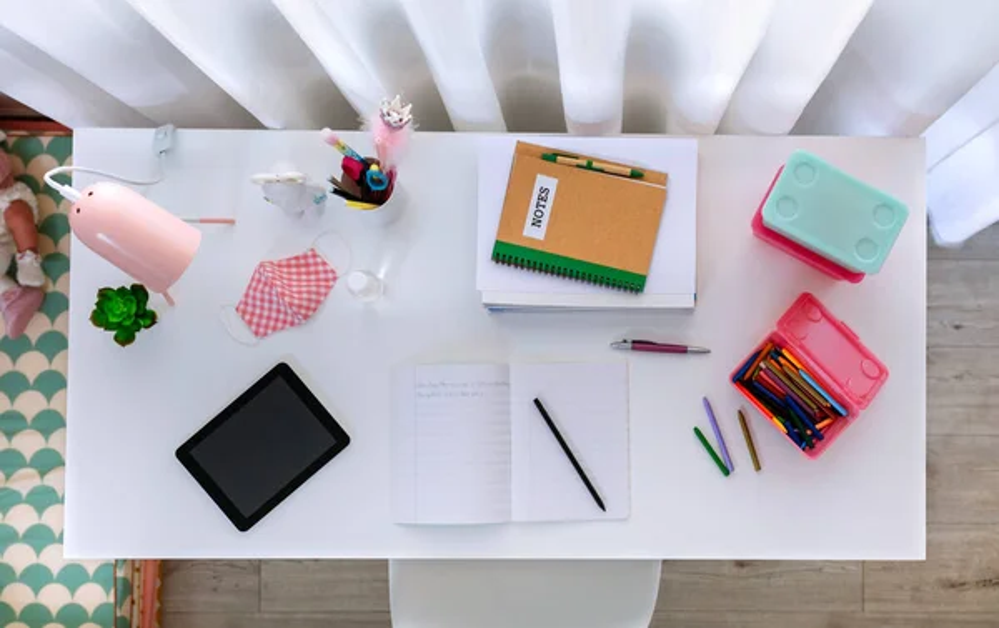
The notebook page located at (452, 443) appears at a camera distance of 181 cm.
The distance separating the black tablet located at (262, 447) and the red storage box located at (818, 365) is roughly 76 cm.
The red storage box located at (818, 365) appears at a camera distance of 173 cm.
